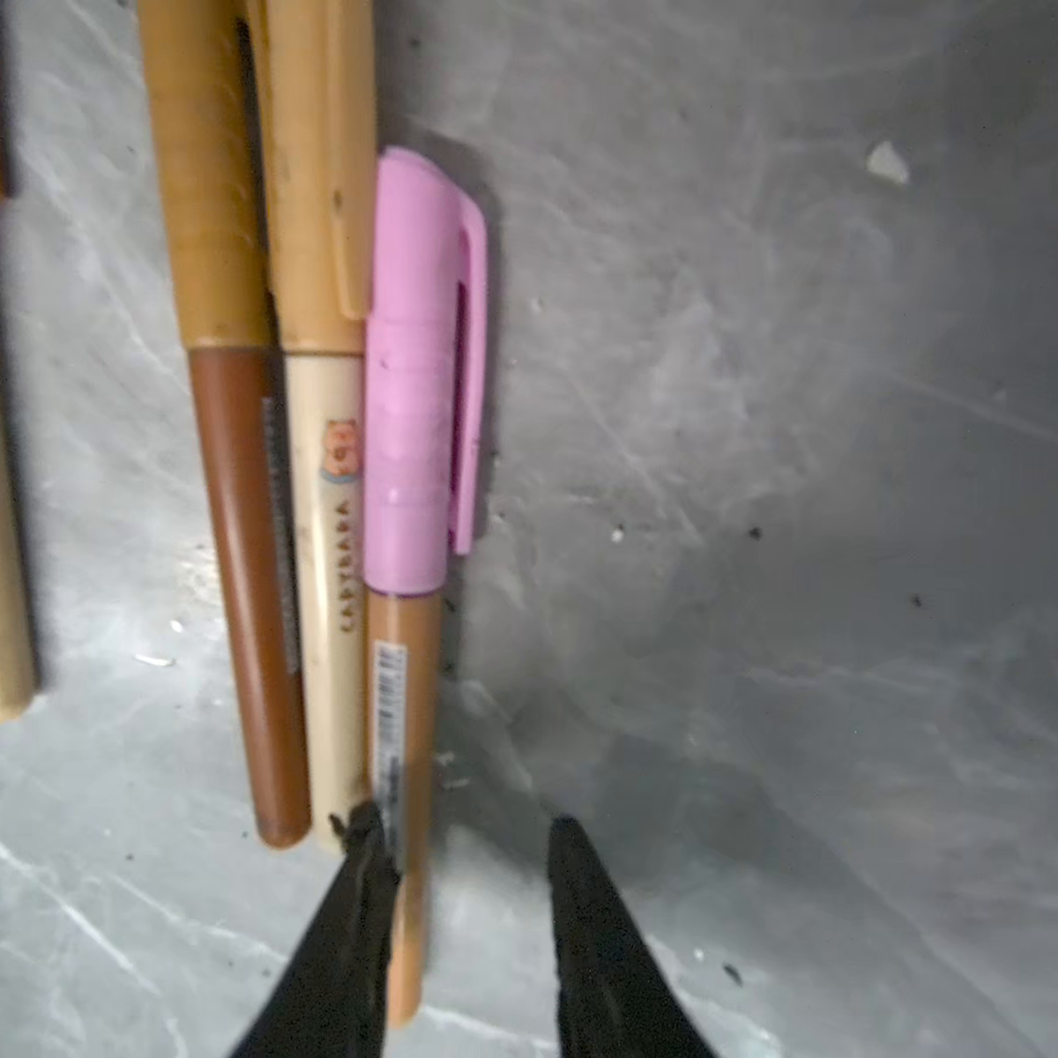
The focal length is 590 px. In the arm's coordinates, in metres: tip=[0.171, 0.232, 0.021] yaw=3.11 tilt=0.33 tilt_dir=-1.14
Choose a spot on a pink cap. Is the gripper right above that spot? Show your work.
Pink cap: pixel (415, 365)
Where the gripper would land: (467, 799)
Offset right in the picture ≈ -0.007 m
Offset up in the picture ≈ 0.072 m
Picture right, in the arm's axes = (cos(yaw), sin(yaw)) = (cos(3.11), sin(3.11)) = (-1.000, 0.032)
Picture up, in the arm's axes = (-sin(yaw), cos(yaw)) = (-0.032, -1.000)
Move = offset right · picture right + offset up · picture up = -0.007 · (-1.000, 0.032) + 0.072 · (-0.032, -1.000) = (0.005, -0.072) m
New position = tip + move = (0.171, 0.232) + (0.005, -0.072) = (0.176, 0.160) m
Distance to move = √(0.005² + (-0.072)²) = 0.072 m
Lined up (within 0.02 m)? 0.072 ≥ 0.02, so no
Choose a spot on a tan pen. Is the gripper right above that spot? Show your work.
Tan pen: pixel (406, 688)
Where the gripper would land: (467, 799)
Offset right in the picture ≈ -0.010 m
Offset up in the picture ≈ 0.024 m
Picture right, in the arm's axes = (cos(yaw), sin(yaw)) = (cos(3.11), sin(3.11)) = (-1.000, 0.032)
Picture up, in the arm's axes = (-sin(yaw), cos(yaw)) = (-0.032, -1.000)
Move = offset right · picture right + offset up · picture up = -0.010 · (-1.000, 0.032) + 0.024 · (-0.032, -1.000) = (0.009, -0.024) m
New position = tip + move = (0.171, 0.232) + (0.009, -0.024) = (0.180, 0.208) m
Distance to move = √(0.009² + (-0.024)²) = 0.026 m
Lined up (within 0.02 m)? 0.026 ≥ 0.02, so no
